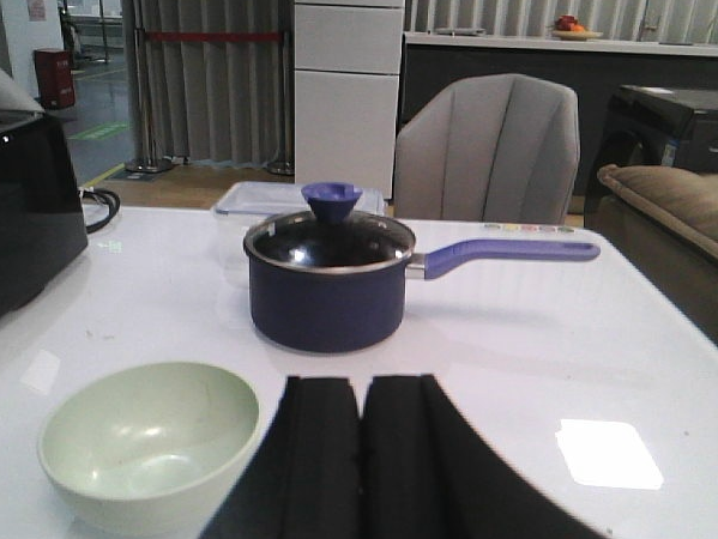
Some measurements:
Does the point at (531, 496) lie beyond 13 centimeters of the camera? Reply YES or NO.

NO

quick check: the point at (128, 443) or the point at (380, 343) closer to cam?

point at (128, 443)

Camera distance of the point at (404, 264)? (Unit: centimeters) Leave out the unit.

56.6

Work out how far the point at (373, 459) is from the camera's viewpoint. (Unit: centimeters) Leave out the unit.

9.3

